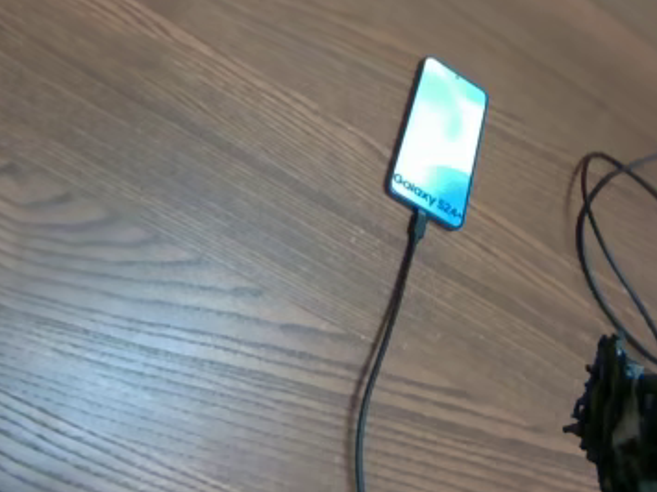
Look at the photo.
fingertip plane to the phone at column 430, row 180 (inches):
15
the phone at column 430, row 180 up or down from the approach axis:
down
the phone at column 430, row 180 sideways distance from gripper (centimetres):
right by 14
